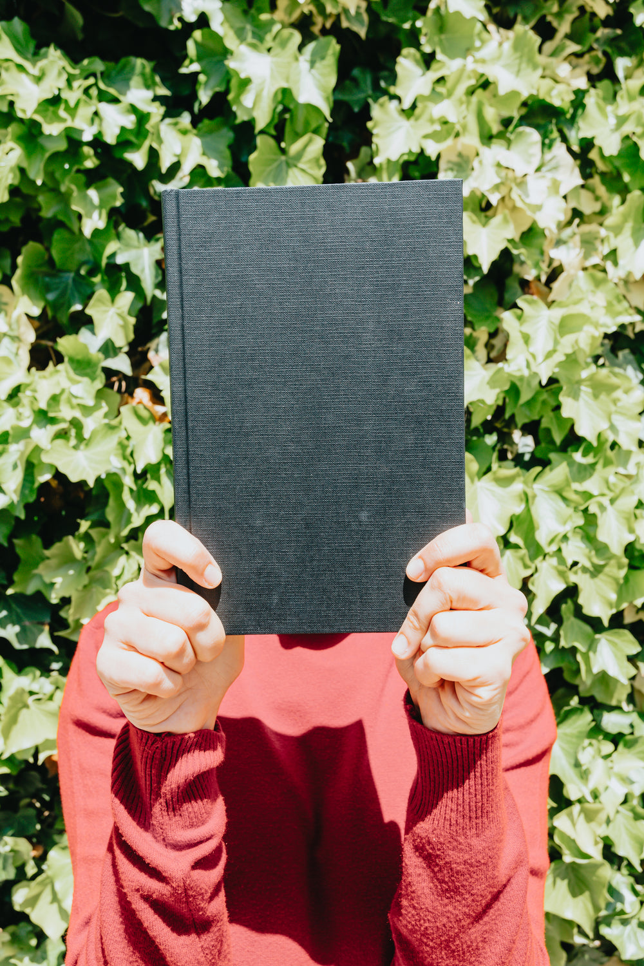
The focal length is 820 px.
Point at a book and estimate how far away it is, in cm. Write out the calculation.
Location: (317, 392)
Edge pixels: (313, 632), (317, 187)
Apparent span = sqrt((317 - 313)**2 + (632 - 187)**2) = 445 px
True span ~ 21.3 cm
Distance from the camera = focal length * true span / apparent span = 820 * 21.3 / 445 = 39.2 cm
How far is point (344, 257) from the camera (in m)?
0.39
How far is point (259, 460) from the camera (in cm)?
39.7
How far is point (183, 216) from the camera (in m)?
0.39
